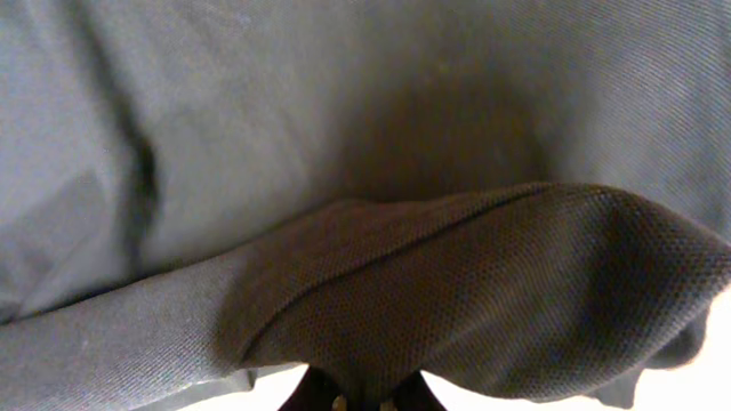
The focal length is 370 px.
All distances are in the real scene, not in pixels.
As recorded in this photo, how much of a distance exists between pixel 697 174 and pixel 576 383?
9.9 centimetres

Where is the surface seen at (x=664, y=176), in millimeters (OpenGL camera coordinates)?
(116, 11, -141)

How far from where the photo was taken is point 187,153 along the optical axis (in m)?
0.16

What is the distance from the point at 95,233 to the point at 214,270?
66mm

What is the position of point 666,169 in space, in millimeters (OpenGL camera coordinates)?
(116, 13, -140)

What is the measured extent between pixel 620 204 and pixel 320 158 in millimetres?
102

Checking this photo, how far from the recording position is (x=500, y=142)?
0.14 metres

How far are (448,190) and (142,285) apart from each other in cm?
14.7

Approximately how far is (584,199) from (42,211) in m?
0.23

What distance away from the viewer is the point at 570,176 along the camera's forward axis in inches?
5.73

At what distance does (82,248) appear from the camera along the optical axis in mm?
180

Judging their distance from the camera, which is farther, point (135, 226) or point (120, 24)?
point (135, 226)

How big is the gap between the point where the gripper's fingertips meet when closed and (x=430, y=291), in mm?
22

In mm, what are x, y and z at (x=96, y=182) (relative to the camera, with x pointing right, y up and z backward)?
(-121, 10, -167)

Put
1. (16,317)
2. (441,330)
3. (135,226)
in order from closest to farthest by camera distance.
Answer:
(441,330), (135,226), (16,317)

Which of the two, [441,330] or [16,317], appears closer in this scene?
[441,330]

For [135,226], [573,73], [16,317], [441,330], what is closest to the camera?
[441,330]

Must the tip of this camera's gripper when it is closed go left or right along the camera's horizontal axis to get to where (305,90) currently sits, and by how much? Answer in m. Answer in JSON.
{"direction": "left", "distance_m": 0.022}

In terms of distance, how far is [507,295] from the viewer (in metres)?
0.10

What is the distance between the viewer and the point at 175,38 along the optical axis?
0.459 feet

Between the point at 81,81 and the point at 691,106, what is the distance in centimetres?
23.0

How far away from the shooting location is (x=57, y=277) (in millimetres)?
187

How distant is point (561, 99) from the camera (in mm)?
137

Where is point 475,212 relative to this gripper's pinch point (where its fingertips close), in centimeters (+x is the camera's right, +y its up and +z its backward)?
(3.4, 3.2, -1.5)

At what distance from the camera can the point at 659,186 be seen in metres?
0.14

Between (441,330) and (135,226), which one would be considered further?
(135,226)

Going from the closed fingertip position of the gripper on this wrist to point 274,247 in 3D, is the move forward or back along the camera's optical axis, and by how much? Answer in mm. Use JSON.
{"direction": "forward", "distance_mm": 58}
